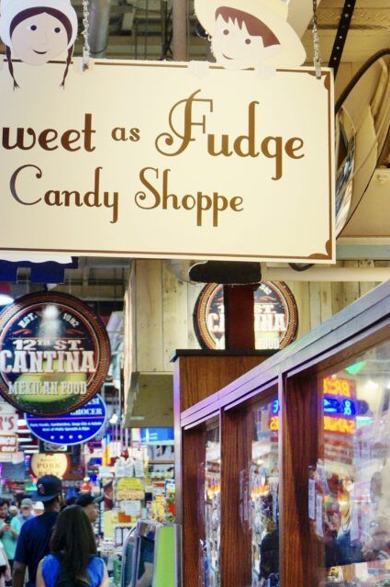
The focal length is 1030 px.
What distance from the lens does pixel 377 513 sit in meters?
2.27

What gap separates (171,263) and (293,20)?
171 inches

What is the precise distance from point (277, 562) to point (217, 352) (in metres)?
2.84

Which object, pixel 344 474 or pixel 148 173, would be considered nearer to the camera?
pixel 344 474

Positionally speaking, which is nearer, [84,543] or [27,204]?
[27,204]

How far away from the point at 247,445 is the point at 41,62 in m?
1.61

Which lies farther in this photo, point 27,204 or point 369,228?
point 369,228

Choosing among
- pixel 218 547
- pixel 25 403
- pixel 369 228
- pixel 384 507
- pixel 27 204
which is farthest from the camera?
pixel 25 403

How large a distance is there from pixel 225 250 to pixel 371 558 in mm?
1259

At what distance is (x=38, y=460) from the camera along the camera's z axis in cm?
1853

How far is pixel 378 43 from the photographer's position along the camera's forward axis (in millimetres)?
4544

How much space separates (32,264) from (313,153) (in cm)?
248

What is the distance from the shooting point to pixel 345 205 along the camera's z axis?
4.75m

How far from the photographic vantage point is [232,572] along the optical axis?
13.2ft

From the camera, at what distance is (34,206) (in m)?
3.32

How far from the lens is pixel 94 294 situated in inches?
753

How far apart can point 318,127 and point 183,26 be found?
2376 millimetres

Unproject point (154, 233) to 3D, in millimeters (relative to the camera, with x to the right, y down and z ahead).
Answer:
(-131, -193, 3330)

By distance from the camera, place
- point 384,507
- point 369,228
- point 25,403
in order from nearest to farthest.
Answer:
point 384,507 < point 369,228 < point 25,403

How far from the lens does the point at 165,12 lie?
26.8 ft

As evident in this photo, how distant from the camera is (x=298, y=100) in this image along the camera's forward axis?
3.46 metres

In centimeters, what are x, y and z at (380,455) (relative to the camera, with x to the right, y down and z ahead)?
(40, 35, 225)

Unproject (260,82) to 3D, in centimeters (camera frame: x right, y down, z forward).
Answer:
(22, -72, 347)
